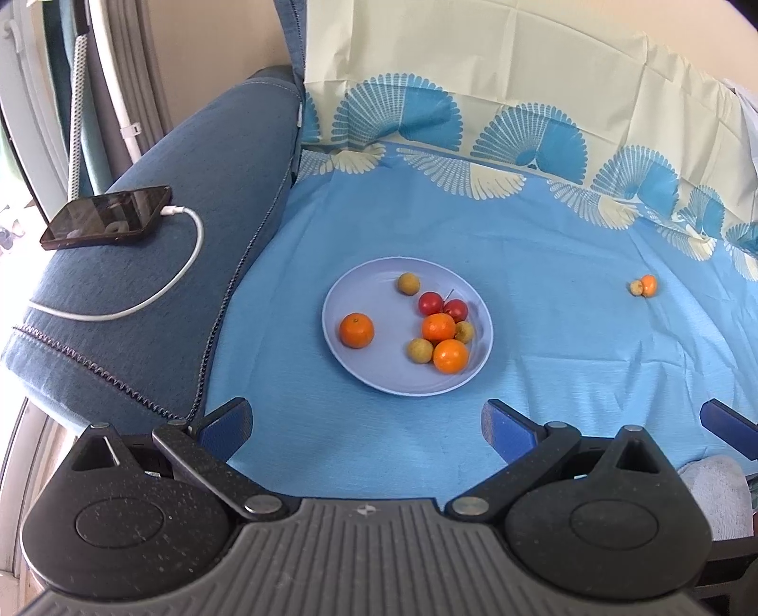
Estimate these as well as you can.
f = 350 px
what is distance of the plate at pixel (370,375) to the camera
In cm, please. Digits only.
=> 36.6
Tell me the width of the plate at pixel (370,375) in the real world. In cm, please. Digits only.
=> 19.6
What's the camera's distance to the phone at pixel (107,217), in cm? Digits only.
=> 26.1
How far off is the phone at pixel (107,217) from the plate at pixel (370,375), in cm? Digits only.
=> 31.6
